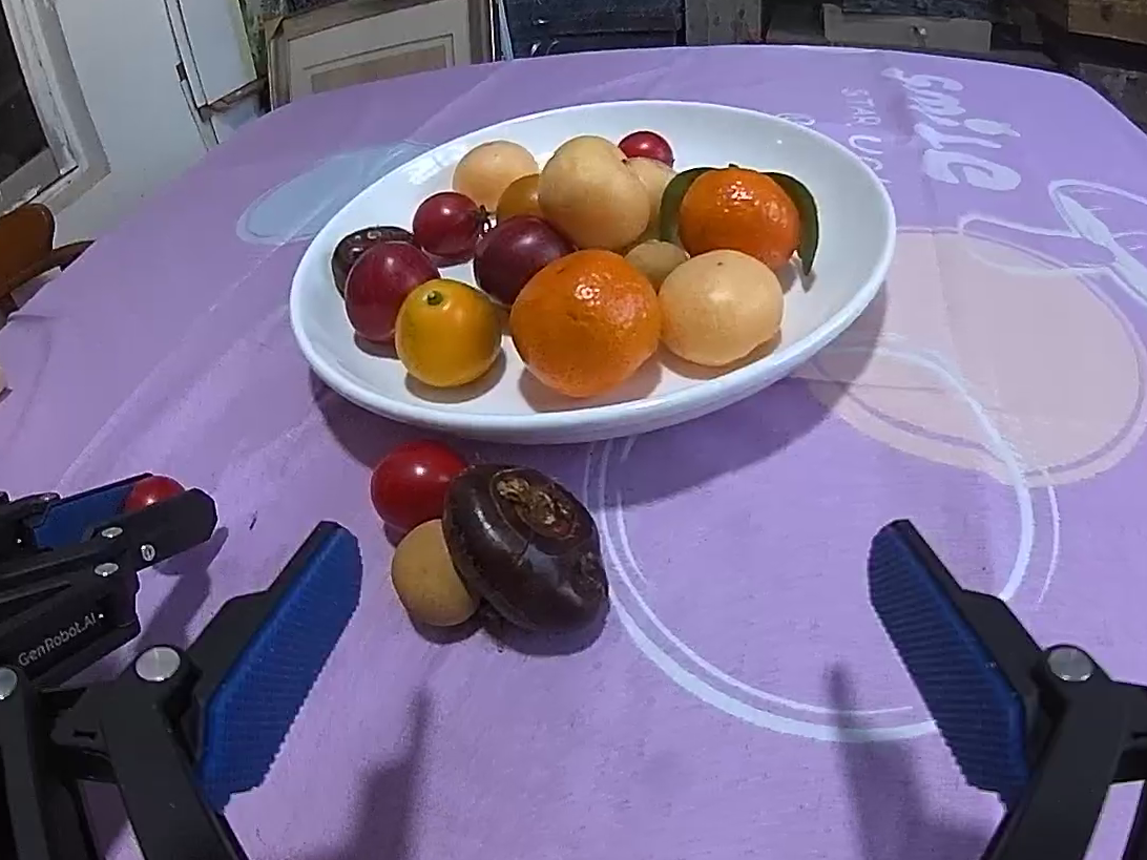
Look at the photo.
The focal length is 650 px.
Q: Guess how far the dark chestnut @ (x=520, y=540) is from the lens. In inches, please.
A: 5.8 in
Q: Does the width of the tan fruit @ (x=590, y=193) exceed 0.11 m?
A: No
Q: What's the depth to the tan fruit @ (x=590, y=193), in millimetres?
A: 229 mm
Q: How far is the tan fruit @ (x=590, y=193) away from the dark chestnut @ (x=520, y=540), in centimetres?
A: 13.2 cm
